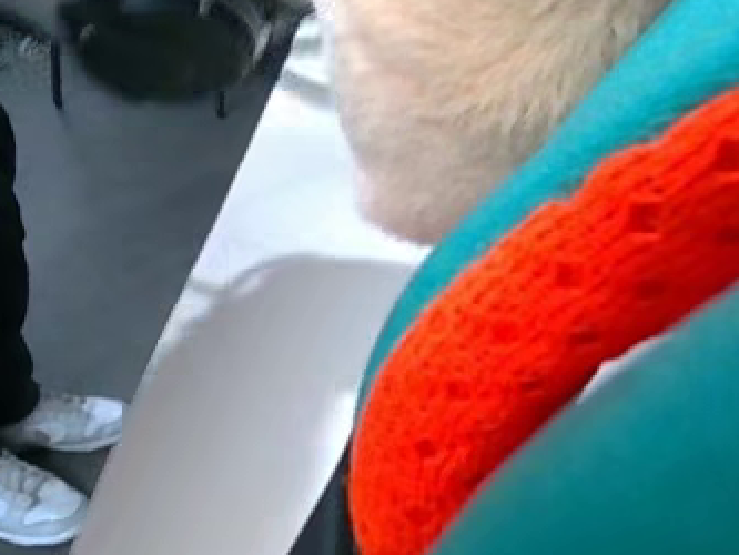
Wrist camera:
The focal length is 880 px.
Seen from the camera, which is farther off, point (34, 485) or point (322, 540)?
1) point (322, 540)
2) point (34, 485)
2
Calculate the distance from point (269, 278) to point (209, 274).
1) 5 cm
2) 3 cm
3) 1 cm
2
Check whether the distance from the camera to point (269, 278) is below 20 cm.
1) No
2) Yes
1
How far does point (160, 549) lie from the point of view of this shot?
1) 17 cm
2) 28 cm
2
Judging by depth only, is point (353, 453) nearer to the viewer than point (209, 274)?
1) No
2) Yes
2
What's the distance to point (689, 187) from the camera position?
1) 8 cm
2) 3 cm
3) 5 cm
3
